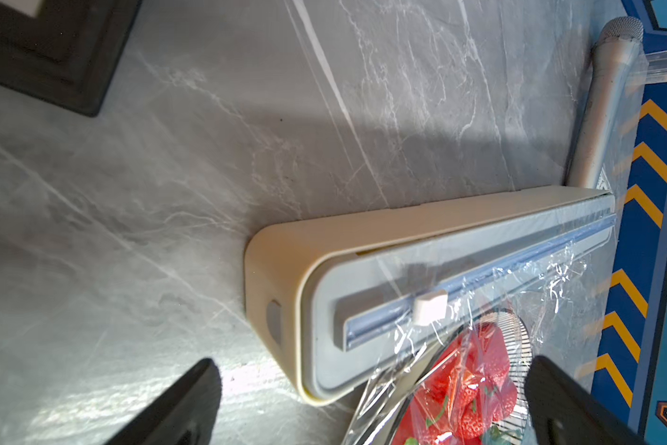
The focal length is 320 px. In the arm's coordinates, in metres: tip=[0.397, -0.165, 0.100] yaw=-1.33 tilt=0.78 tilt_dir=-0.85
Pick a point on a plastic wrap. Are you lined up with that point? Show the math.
Plastic wrap: at (440, 424)
Spot straight below the gripper: (335, 342)
Gap right in the picture ≈ 0.092 m
Gap up in the picture ≈ -0.100 m
Picture right, in the arm's axes = (cos(yaw), sin(yaw)) = (cos(-1.33), sin(-1.33)) = (0.238, -0.971)
Picture up, in the arm's axes = (-sin(yaw), cos(yaw)) = (0.971, 0.238)
Move = gap right · picture right + gap up · picture up = 0.092 · (0.238, -0.971) + (-0.100) · (0.971, 0.238) = (-0.075, -0.113) m
Target = tip + move = (0.397, -0.165) + (-0.075, -0.113) = (0.322, -0.278) m
Length of the move = √((-0.075)² + (-0.113)²) = 0.136 m
Lined up (within 0.02 m)? 0.136 ≥ 0.02, so no
